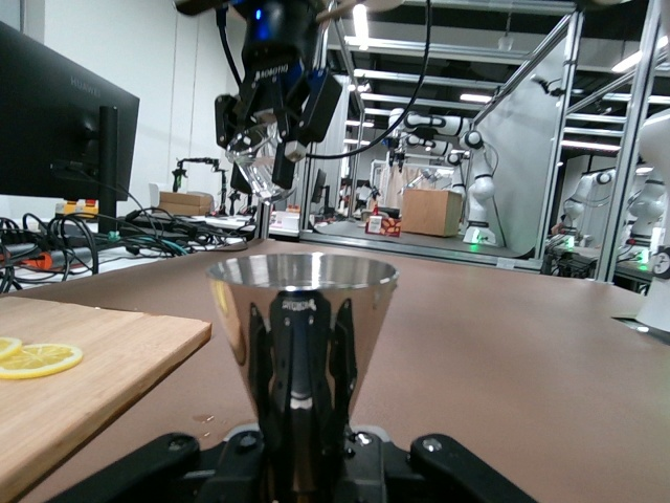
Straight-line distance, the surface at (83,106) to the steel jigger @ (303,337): 1.120 meters.
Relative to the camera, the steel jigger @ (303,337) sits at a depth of 0.085 meters.
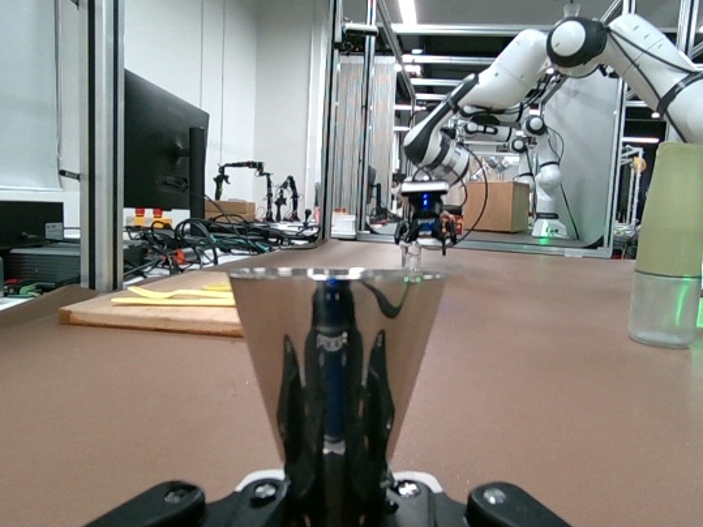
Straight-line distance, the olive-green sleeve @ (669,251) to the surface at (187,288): 0.597 meters.
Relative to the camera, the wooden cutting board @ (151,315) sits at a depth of 0.553 meters.
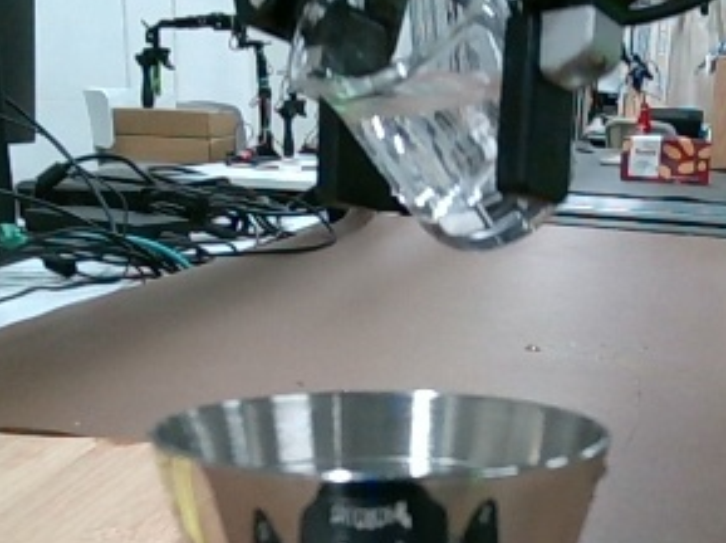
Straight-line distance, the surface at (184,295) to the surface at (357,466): 0.749 meters.
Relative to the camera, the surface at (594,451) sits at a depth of 0.090 meters.
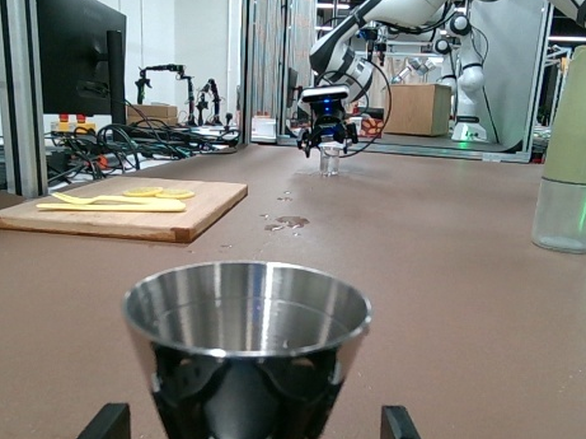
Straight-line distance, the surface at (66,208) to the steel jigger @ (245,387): 0.578 meters.
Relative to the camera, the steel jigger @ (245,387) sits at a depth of 0.077 meters.
